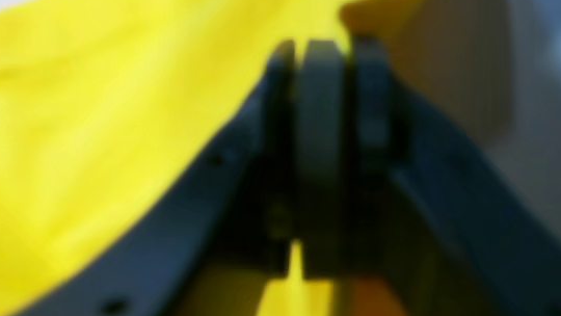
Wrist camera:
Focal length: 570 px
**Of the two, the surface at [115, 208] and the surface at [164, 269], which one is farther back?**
surface at [115, 208]

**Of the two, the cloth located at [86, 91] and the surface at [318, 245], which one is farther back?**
cloth located at [86, 91]

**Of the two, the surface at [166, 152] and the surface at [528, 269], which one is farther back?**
surface at [166, 152]

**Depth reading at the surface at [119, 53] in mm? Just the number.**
166

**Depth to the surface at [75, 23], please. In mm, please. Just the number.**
171

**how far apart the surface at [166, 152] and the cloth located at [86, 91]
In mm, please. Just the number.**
32

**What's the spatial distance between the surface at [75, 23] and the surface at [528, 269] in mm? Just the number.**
149

